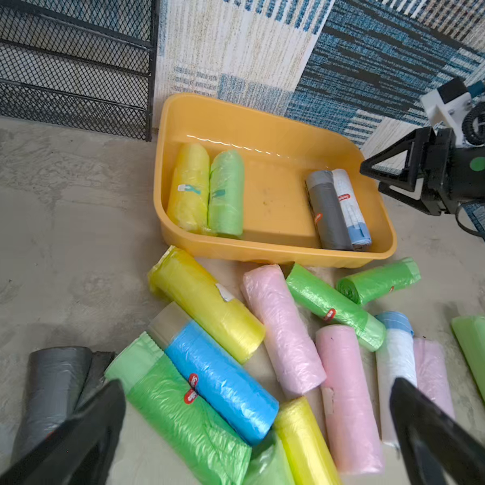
[request] Of the pale green roll at 227,169 and the grey roll at 324,203, how many sit further left in the photo than the grey roll at 324,203: none or one?
[reply] one
[request] Is the grey roll at 324,203 in the direction the gripper goes when it moves left in the camera image?
[reply] no
[request] To open up the sideways distance to the pale green roll at 227,169, should the arm shift right or left as seen by the wrist camera?
[reply] right
